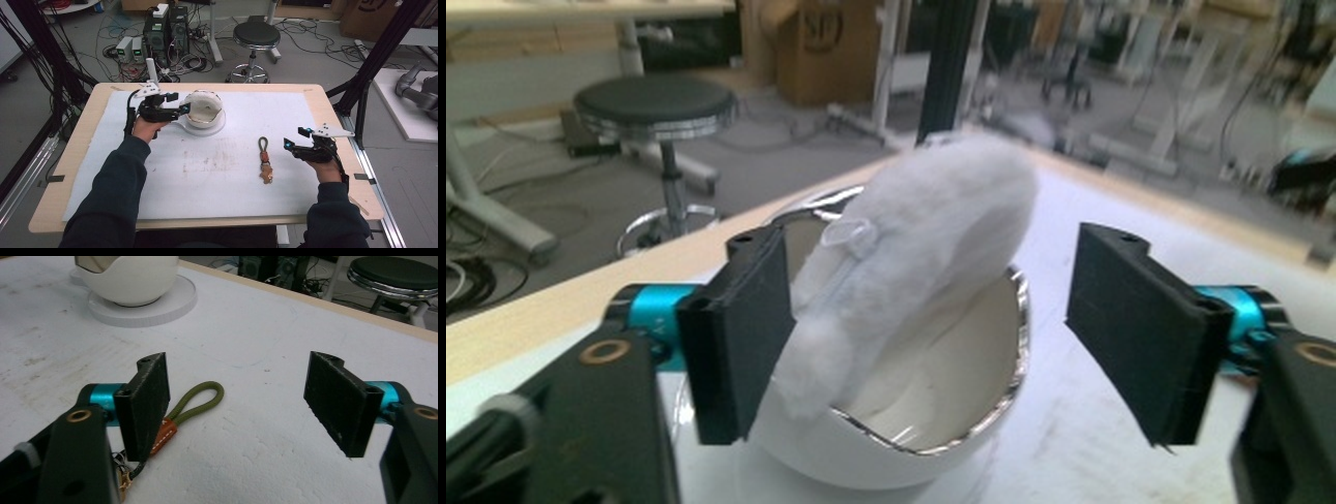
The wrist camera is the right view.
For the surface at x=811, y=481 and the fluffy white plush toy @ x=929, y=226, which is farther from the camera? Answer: surface at x=811, y=481
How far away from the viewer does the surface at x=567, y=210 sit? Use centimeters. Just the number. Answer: 144.0
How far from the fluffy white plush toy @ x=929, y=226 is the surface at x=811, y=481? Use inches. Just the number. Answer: 5.3
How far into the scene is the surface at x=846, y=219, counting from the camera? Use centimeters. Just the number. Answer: 13.9
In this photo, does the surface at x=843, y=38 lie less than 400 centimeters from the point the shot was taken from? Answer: yep
